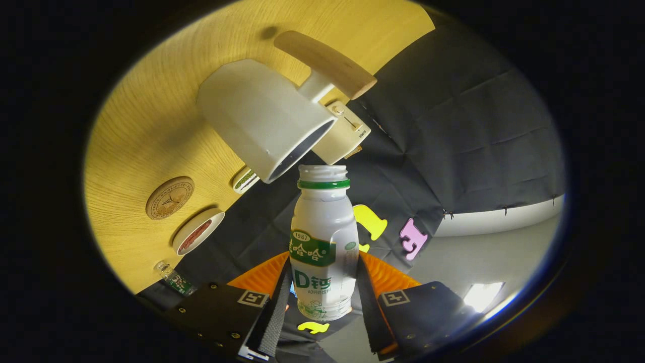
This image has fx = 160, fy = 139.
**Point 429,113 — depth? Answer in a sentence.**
Point 429,113 sits 85.4cm from the camera.

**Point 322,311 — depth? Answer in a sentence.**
Point 322,311 sits 10.9cm from the camera.

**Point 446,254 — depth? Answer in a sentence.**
Point 446,254 sits 194.8cm from the camera.

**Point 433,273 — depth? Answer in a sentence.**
Point 433,273 sits 182.2cm from the camera.

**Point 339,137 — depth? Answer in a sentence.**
Point 339,137 sits 66.0cm from the camera.

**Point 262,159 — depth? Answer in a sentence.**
Point 262,159 sits 11.4cm from the camera.

